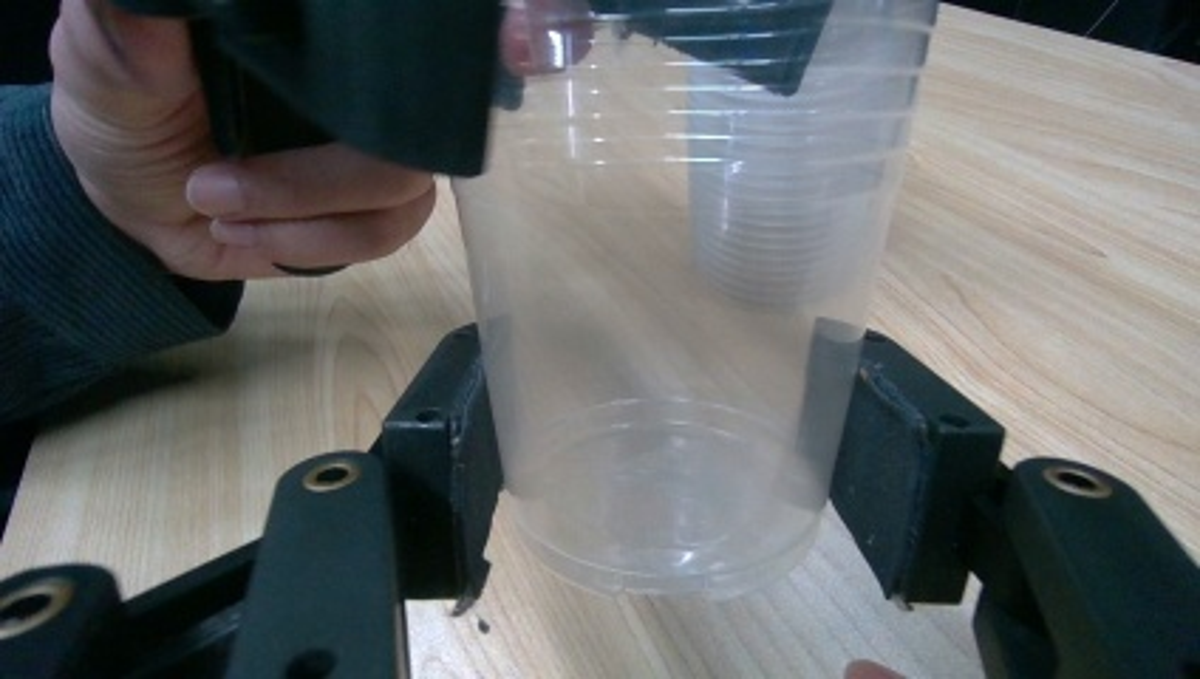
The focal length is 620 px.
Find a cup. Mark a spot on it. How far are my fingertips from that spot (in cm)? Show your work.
Where the fingertips would meet: at (647, 374), depth ≈ 11.2 cm
Cup: at (677, 205), depth ≈ 6.3 cm
Ahead = object depth − fingertip depth = 6.3 − 11.2 = -4.9 cm
Right of the fingertips ≈ -0.1 cm
Down from the fingertips ≈ -2.0 cm
Straight-line distance = √(ahead² + right² + down²) = √((-4.9)² + (-0.1)² + (-2.0)²) = 5.3 cm
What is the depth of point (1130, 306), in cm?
22.2
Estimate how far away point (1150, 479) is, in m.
0.175
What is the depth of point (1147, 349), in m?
0.207
